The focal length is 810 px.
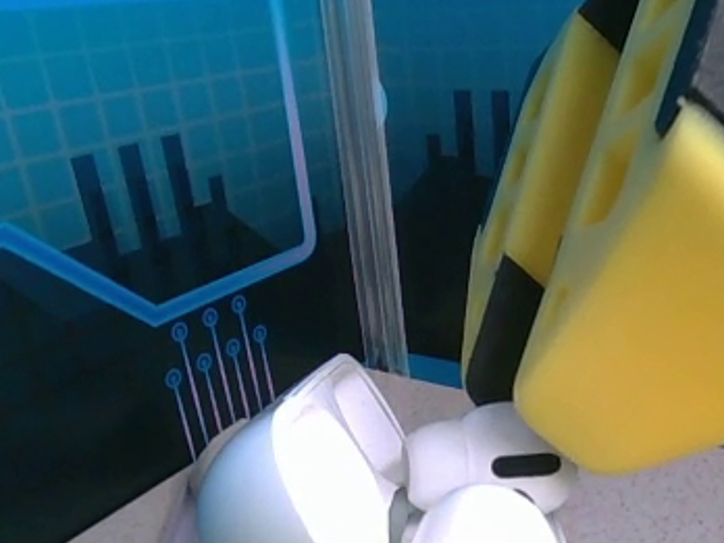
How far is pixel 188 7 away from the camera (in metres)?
0.744

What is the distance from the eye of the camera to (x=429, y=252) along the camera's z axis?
0.916 meters

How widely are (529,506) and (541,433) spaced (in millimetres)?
12

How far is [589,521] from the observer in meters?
0.608

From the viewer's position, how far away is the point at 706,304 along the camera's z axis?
7.1 centimetres

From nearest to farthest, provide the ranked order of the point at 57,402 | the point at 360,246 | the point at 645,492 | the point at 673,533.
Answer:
the point at 673,533
the point at 645,492
the point at 57,402
the point at 360,246

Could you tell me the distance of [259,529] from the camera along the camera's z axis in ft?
0.221

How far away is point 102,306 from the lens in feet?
2.305

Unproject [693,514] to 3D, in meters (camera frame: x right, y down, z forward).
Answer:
(0.261, 0.191, 0.596)

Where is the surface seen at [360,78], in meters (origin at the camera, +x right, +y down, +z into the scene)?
(0.002, -0.198, 0.870)

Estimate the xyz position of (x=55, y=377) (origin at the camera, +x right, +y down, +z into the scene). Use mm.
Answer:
(-241, 86, 674)

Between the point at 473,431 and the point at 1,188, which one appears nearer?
the point at 473,431

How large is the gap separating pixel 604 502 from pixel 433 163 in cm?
40.6

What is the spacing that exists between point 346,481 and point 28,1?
0.647 metres

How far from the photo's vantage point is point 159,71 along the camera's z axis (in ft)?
2.388

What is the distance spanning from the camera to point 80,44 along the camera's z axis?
672 millimetres

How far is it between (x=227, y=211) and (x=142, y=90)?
5.28 inches

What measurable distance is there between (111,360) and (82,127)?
0.190 m

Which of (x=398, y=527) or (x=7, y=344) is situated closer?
(x=398, y=527)

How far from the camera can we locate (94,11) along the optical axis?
67.9 cm

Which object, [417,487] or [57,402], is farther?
[57,402]

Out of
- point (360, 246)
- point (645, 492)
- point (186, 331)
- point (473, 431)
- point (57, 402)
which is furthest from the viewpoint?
point (360, 246)

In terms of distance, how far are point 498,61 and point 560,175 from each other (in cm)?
70.1
